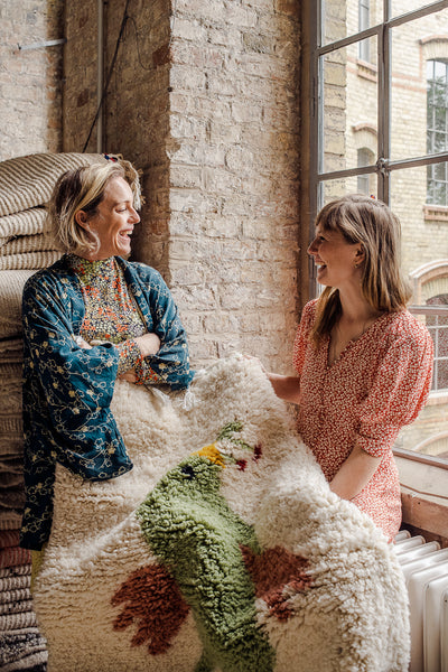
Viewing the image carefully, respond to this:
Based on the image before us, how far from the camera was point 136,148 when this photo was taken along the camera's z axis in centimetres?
256

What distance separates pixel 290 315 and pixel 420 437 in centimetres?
78

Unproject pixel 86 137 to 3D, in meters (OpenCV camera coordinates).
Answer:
(-0.69, -1.00, 3.09)

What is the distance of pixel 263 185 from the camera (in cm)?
259

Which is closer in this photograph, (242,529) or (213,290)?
(242,529)

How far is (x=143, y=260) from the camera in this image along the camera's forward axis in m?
2.52

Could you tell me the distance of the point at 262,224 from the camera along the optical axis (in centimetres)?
260

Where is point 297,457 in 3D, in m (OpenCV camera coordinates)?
(0.20, 0.33, 1.69)

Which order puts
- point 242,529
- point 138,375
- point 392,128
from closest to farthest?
point 242,529 < point 138,375 < point 392,128

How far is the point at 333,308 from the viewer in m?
1.83

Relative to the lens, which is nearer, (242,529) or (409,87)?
(242,529)

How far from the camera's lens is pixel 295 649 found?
52.1 inches

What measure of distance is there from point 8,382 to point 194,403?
0.68 meters

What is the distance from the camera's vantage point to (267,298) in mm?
2633

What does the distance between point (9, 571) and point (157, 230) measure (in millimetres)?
1361

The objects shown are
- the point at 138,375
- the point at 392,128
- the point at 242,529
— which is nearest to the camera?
the point at 242,529

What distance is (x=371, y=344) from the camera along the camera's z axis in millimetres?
1635

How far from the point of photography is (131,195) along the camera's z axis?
6.45 ft

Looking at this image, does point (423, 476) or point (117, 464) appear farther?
point (423, 476)

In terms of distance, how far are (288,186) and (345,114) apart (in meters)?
0.37

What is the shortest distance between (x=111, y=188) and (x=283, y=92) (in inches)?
43.3

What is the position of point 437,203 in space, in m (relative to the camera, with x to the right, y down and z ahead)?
(0.74, -0.46, 2.12)

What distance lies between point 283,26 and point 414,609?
228cm
